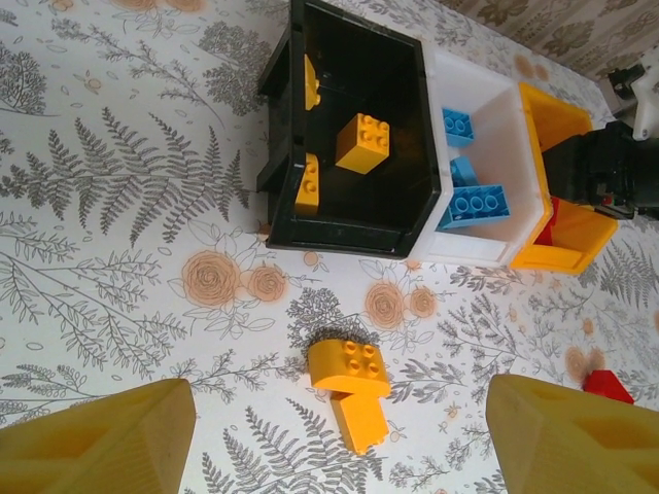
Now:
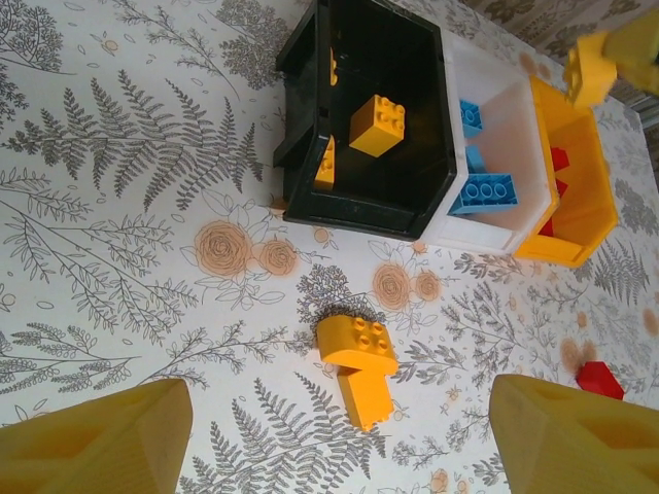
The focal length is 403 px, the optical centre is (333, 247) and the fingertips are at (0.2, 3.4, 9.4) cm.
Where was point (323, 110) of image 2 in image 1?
[298, 138]
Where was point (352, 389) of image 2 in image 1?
[345, 413]
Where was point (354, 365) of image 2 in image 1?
[345, 390]
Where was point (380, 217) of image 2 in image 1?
[365, 238]
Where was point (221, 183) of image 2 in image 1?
[208, 213]
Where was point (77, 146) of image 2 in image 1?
[63, 187]
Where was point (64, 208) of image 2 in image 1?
[51, 249]
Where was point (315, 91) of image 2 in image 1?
[290, 118]
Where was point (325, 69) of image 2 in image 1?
[300, 95]
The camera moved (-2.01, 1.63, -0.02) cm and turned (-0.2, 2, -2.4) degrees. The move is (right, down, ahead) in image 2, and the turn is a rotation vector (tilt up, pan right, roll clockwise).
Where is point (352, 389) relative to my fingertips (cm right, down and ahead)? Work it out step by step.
Same point in image 1: (345, 413)
Lens distortion: small
Without the rotation = (345, 413) rotated by (0.2, -2, 2.4) degrees = (324, 411)
Shift in x = 324 - 352 = -28 px
Pixels from centre = 324 - 333 = -9 px
Depth = (focal length * move right - pixels from centre * move ahead) / shift = (403 * (-2.01) - (-9) * (-0.02)) / (-28) = (-810.03 - 0.18) / (-28) = -810.21 / (-28) = 28.9 cm
Right of the camera = (x - centre x) * depth / focal length = (352 - 333) * 28.9 / 403 = 1.4 cm
Down from the camera = (y - centre y) * depth / focal length = (389 - 247) * 28.9 / 403 = 10.2 cm
Offset = (right, down, depth) - fingertips = (1.4, 10.2, 28.9) - (0.2, 3.4, 9.4) = (1.2, 6.8, 19.5) cm
Between the fingers? no
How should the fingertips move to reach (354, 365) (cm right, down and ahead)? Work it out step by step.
Same point in image 1: (345, 390)
Lens distortion: small
Without the rotation = (345, 390) rotated by (0.2, -2, 2.4) degrees = (325, 388)
Shift in x = 325 - 354 = -29 px
Pixels from centre = 325 - 333 = -8 px
Depth = (focal length * move right - pixels from centre * move ahead) / shift = (403 * (-2.01) - (-8) * (-0.02)) / (-29) = (-810.03 - 0.16) / (-29) = -810.19 / (-29) = 27.9 cm
Right of the camera = (x - centre x) * depth / focal length = (354 - 333) * 27.9 / 403 = 1.5 cm
Down from the camera = (y - centre y) * depth / focal length = (365 - 247) * 27.9 / 403 = 8.2 cm
Offset = (right, down, depth) - fingertips = (1.5, 8.2, 27.9) - (0.2, 3.4, 9.4) = (1.3, 4.8, 18.5) cm
Between the fingers? no
